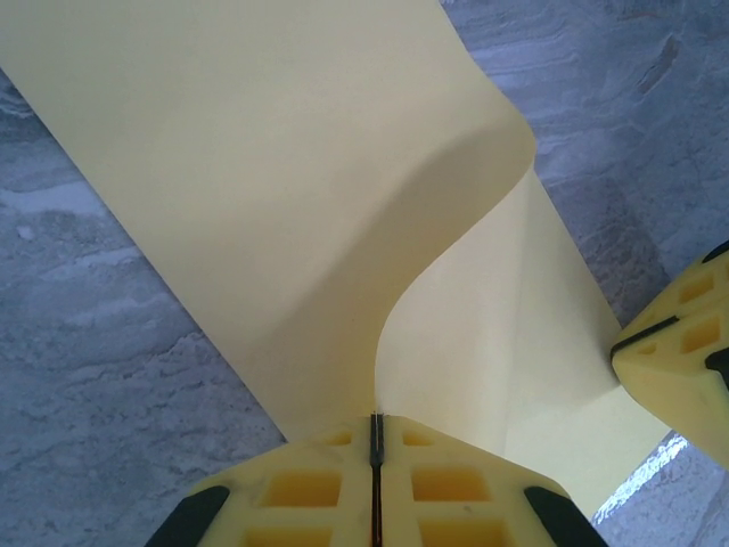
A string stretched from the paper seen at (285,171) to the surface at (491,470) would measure 7cm.
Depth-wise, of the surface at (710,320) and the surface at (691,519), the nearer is the surface at (710,320).
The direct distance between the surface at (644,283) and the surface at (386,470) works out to 11cm.
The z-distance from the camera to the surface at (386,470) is 7cm.
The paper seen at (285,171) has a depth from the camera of 10cm.
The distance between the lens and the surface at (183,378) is 10cm.
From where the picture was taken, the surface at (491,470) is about 7cm away.
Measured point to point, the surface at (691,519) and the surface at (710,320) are 8cm apart.
